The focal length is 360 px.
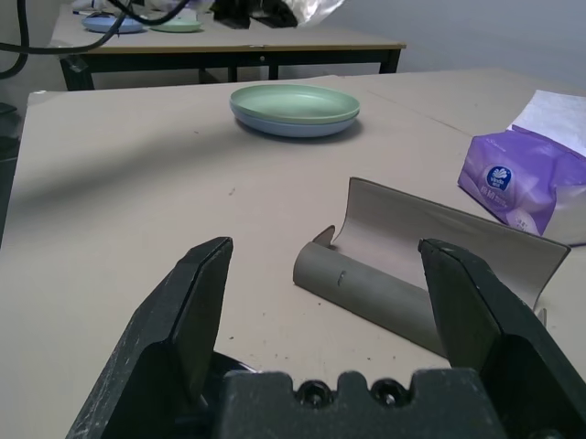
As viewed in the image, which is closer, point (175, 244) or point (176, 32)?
point (175, 244)

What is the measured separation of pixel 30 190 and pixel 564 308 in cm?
43.5

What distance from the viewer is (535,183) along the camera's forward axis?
0.304 m

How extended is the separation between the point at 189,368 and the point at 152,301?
1.8cm

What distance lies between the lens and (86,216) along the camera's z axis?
0.955 ft

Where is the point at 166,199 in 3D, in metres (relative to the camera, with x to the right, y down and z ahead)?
(-0.109, -0.016, 0.324)

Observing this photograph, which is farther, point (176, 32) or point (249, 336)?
point (176, 32)

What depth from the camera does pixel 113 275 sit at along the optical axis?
238 millimetres

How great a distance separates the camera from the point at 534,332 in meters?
0.076

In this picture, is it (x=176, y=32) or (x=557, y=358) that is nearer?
(x=557, y=358)

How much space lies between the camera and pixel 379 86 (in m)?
0.772

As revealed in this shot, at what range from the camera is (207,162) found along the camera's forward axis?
396mm

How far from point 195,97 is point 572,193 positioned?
52.2cm

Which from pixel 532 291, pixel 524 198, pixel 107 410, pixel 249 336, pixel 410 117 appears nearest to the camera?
pixel 107 410

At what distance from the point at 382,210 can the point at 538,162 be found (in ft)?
0.529

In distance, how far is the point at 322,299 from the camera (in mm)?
239

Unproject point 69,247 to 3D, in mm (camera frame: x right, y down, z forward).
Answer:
(-158, 22, 258)

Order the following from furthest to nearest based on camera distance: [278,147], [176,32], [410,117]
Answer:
[176,32] > [410,117] > [278,147]

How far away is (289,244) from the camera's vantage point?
0.935ft

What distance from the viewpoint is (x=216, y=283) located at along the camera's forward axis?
0.107m

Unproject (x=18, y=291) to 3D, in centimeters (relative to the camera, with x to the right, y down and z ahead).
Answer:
(-16.5, 4.6, 21.8)

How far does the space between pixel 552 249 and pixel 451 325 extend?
7.01 inches

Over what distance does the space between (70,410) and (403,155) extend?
41.8cm
